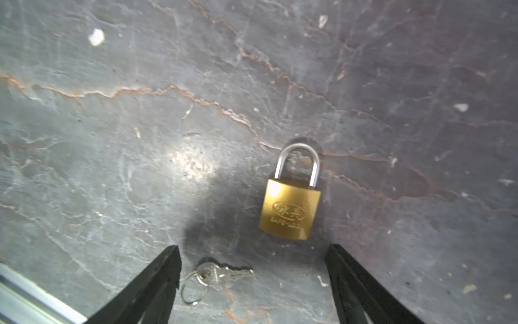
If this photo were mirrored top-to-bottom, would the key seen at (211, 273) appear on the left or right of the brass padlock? left
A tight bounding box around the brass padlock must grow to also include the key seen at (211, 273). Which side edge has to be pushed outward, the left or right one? left
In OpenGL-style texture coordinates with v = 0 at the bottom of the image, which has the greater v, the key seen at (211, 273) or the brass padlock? the brass padlock
